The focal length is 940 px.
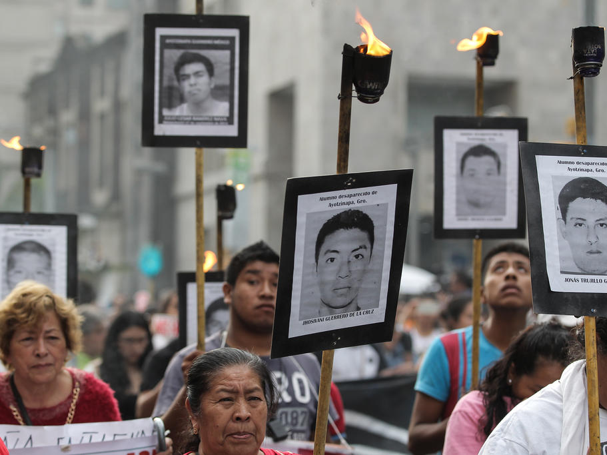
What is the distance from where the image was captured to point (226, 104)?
415 centimetres

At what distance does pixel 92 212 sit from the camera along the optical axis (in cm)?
4844

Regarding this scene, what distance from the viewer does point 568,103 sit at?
81.0 ft

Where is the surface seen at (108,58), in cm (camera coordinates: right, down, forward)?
(-969, -839, 4691)

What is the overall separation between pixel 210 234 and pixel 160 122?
107 ft

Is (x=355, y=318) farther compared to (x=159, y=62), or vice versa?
(x=159, y=62)

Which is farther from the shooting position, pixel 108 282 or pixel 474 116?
pixel 108 282

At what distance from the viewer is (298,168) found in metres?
25.6

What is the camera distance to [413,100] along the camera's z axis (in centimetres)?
2594

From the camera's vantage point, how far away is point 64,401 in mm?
3758

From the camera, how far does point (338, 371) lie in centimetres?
812

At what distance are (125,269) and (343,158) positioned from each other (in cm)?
4193

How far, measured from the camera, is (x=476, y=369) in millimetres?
4140

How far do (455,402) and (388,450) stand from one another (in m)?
2.76

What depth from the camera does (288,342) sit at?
2.78 metres

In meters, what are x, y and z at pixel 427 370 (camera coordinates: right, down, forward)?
(0.56, 0.65, 4.26)

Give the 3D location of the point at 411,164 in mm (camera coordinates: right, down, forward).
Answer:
(2787, -1635, 24327)

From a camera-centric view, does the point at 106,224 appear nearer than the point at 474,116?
No

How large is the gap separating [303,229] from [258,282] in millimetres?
1474

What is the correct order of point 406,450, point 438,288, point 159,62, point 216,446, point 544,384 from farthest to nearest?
point 438,288 > point 406,450 > point 159,62 > point 544,384 > point 216,446

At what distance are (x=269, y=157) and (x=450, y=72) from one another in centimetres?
712

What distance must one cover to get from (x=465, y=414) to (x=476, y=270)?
1.07 meters

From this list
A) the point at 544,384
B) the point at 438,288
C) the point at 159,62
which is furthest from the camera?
the point at 438,288
